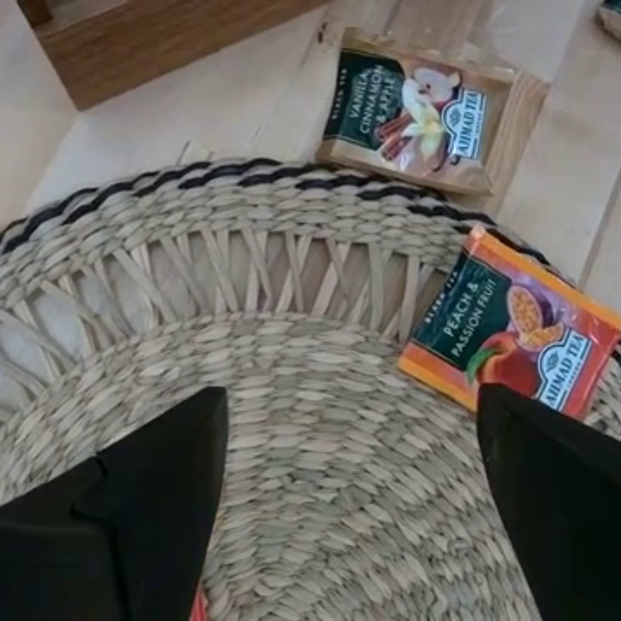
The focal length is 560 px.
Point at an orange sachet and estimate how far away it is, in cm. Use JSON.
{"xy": [514, 330], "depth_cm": 21.9}
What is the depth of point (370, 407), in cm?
21.6
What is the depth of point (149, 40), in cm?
20.7
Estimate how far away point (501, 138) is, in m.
0.242
